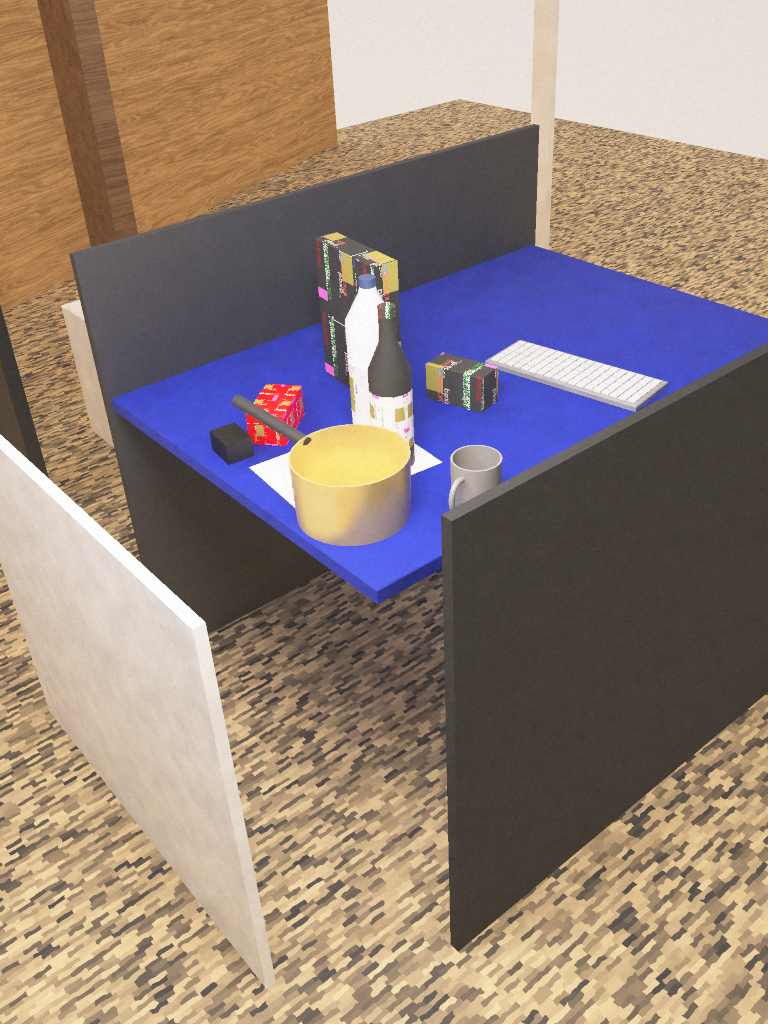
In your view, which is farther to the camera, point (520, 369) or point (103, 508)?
point (103, 508)

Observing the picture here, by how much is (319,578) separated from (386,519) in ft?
3.749

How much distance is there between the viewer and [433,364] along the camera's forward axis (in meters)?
1.983

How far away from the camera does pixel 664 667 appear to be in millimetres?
1869

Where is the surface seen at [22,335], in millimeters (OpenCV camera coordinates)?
(-1520, -742, 4211)

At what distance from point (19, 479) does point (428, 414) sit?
76.9cm

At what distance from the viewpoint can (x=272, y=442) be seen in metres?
1.898

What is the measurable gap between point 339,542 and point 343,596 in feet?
3.459

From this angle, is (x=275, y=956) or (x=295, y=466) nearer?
(x=295, y=466)

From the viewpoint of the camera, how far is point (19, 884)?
6.439ft

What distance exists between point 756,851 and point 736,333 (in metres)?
1.086

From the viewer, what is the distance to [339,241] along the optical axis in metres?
1.960

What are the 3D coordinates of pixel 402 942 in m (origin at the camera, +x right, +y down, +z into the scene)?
(0.034, 0.782, 1.819)

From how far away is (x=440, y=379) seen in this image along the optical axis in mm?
1984

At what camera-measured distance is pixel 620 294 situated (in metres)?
2.423

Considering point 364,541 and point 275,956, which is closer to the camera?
point 364,541

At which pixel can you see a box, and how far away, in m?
[280, 406], 1.893 m

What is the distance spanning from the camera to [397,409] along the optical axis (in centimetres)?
173.0

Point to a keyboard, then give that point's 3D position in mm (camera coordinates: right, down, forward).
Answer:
(578, 375), at (397, -278, 2043)
